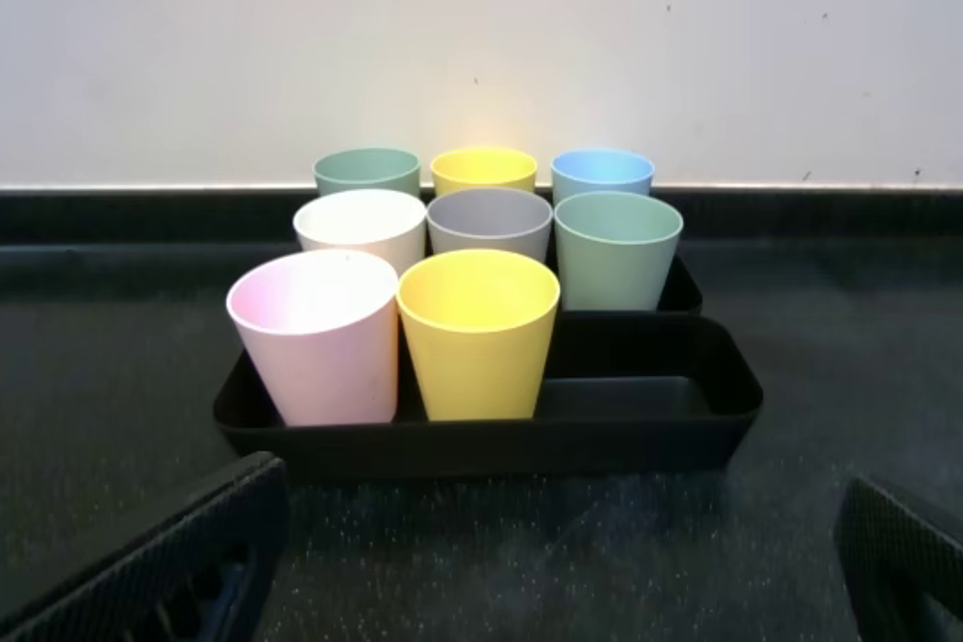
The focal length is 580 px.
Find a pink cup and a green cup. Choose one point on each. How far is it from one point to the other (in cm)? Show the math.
Pink cup: pixel (309, 304), depth ~ 29.4 cm
Green cup: pixel (614, 225), depth ~ 36.8 cm
Gap across the image ~ 17.3 cm
Depth gap = 36.8 - 29.4 = 7.4 cm
Straight-line distance = sqrt(gap across the image**2 + depth gap**2) = sqrt(17.3**2 + 7.4**2) = 18.8 cm
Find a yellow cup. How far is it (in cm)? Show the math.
Pixel: (477, 296)
Edges: (476, 250), (481, 417)
Size in pixels = sqrt((481 - 476)**2 + (417 - 250)**2) = 167 px
True size ~ 8.4 cm
Distance = focal length * true size / size in pixels = 580 * 8.4 / 167 = 29.2 cm
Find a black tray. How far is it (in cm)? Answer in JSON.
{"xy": [650, 398], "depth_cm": 33.5}
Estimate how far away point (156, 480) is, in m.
0.284
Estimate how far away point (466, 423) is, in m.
0.260
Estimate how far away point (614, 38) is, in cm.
43.0
